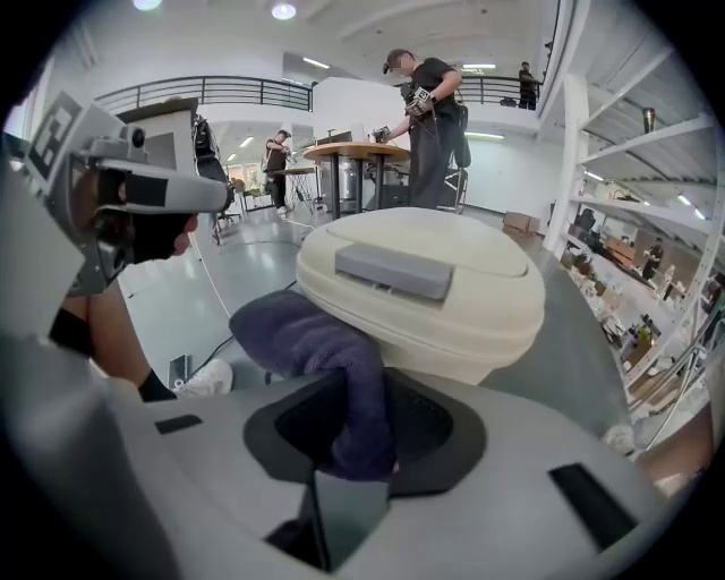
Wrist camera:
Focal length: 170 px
the point at (367, 313) distance from lens (centimetres)	10
the point at (308, 290) observed depth (centimetres)	13
pixel of the cloth	(312, 334)
